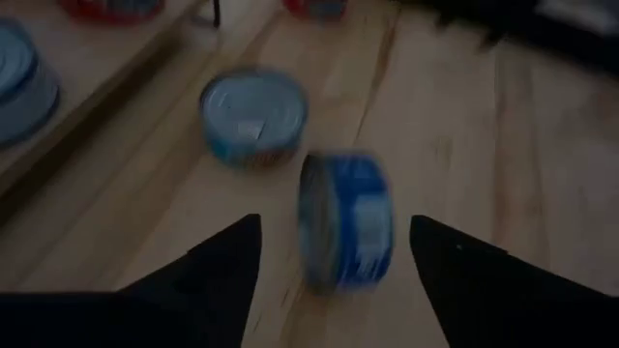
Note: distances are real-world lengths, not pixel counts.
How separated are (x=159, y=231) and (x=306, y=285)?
0.107 meters

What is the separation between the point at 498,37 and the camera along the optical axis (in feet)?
1.410

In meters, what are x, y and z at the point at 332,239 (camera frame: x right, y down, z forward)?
(0.011, 0.032, 0.165)

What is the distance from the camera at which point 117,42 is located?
24.8 centimetres

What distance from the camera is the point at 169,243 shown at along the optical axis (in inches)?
8.33

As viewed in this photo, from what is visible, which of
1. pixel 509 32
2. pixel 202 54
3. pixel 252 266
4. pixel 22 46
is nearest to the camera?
pixel 252 266

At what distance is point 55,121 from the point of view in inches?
7.97

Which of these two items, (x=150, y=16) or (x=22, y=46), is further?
(x=150, y=16)

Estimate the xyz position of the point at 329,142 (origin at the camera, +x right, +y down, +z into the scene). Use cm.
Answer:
(1.6, -3.1, 28.1)

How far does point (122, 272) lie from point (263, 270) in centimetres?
8.9

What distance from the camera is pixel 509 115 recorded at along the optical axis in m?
0.347

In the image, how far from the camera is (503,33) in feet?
1.403

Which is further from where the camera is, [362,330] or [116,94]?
[116,94]

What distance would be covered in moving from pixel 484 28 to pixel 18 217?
0.541 m

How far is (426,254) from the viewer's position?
95 mm

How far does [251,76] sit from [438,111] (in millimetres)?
196

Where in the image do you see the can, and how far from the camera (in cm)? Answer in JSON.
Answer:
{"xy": [348, 232], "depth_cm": 15.5}

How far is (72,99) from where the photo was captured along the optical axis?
213mm
